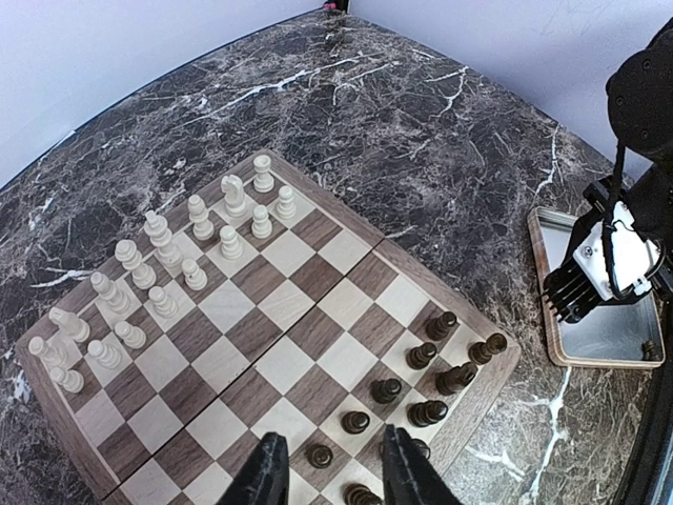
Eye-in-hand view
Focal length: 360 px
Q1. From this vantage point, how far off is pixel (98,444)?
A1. Approximately 18.3 cm.

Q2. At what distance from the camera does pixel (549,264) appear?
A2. Approximately 31.5 cm.

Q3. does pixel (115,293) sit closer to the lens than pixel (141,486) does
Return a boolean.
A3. False

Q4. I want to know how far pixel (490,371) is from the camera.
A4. Approximately 23.4 cm.

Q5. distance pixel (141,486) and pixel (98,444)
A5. Approximately 4.1 cm.

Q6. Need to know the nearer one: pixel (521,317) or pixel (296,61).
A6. Pixel (521,317).

